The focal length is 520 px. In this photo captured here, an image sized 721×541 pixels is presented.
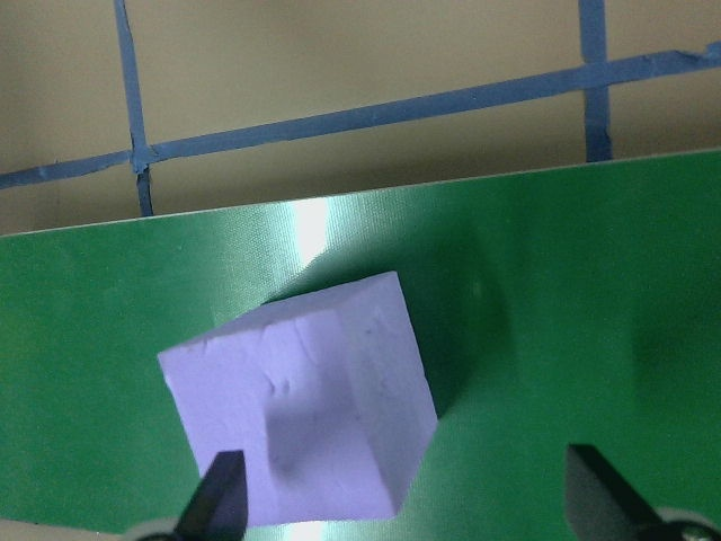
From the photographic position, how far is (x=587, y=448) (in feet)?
0.460

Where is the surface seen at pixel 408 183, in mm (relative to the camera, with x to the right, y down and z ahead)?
(21, -42, 255)

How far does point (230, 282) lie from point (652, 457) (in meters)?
0.166

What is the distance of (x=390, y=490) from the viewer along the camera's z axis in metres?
0.140

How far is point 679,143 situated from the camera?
0.216 meters

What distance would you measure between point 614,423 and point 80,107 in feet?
1.069

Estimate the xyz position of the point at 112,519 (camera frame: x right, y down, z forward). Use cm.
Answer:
(-12.2, 12.0, 25.1)

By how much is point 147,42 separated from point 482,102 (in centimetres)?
19.1

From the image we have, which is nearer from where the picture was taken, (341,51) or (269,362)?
(269,362)

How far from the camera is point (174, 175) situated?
0.298 meters

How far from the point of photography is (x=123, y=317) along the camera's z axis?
0.234m

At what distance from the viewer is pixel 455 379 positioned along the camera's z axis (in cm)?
18.9

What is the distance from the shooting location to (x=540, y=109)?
23.1 cm

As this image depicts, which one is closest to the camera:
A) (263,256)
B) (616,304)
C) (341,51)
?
(616,304)

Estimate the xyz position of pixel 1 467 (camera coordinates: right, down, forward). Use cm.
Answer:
(-19.3, 10.5, 27.4)

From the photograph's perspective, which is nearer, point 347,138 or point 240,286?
point 240,286

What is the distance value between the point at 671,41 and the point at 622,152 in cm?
4.7

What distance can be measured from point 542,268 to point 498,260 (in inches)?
0.57

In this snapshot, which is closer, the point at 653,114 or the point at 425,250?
the point at 425,250

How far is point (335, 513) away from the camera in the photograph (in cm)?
14.4

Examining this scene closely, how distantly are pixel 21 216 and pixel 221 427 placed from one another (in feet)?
0.897

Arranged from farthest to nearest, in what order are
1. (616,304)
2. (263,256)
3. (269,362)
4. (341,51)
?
1. (341,51)
2. (263,256)
3. (616,304)
4. (269,362)

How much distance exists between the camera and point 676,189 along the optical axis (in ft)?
0.519
